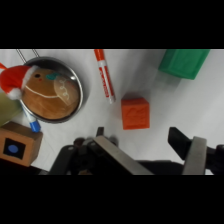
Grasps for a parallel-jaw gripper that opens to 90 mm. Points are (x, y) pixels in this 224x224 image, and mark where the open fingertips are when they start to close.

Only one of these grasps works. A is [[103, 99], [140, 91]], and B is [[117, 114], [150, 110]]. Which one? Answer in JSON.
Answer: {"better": "B", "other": "slips"}

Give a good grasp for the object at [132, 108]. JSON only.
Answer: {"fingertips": [[117, 113], [151, 111]]}

